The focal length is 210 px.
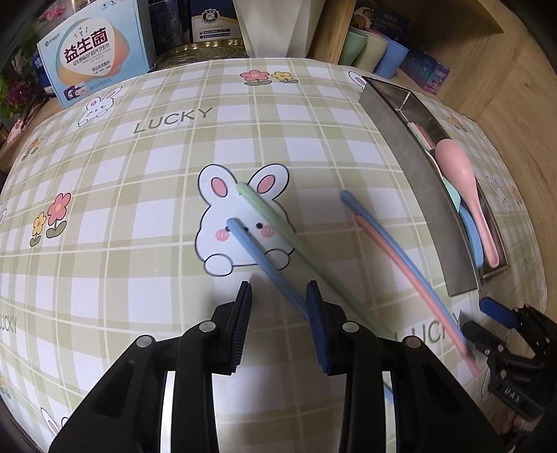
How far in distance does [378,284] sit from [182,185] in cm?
17.1

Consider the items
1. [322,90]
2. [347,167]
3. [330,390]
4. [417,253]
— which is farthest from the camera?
[322,90]

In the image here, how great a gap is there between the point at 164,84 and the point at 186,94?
2.59 inches

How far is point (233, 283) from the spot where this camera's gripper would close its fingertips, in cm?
2.8

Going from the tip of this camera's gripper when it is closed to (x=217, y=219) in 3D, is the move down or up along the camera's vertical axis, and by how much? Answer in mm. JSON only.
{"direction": "up", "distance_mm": 43}

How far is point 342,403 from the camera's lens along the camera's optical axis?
0.345 feet

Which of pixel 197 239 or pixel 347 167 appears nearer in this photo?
pixel 197 239

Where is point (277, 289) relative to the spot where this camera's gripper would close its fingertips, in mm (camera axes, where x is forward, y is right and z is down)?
(4, 1, 3)

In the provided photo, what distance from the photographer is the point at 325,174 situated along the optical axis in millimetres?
179

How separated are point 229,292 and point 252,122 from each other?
0.17 m

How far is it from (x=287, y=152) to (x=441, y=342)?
22.1 centimetres

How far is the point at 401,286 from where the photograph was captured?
144 millimetres

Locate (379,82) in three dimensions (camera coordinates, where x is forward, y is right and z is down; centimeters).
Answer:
(21.8, 14.3, -20.6)

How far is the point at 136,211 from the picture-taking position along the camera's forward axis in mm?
146

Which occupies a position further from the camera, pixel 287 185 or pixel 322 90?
pixel 322 90

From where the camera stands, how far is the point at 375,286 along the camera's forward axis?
5.59 inches

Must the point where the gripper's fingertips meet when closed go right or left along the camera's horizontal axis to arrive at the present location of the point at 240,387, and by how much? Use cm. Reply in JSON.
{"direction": "left", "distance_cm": 2.2}

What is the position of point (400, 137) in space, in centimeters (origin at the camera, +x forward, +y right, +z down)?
(18.4, 13.2, -10.0)

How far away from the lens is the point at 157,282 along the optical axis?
127 millimetres

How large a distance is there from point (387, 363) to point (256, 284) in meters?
0.09

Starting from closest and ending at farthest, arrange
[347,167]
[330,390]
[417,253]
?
[330,390] → [417,253] → [347,167]

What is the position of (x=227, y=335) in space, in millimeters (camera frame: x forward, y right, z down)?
(75, -19, 40)

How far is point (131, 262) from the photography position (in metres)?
0.13

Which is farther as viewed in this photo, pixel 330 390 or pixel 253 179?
pixel 253 179

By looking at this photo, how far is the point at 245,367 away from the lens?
0.368 feet

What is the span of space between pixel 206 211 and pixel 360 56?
0.46 meters

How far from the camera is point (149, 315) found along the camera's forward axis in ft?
0.38
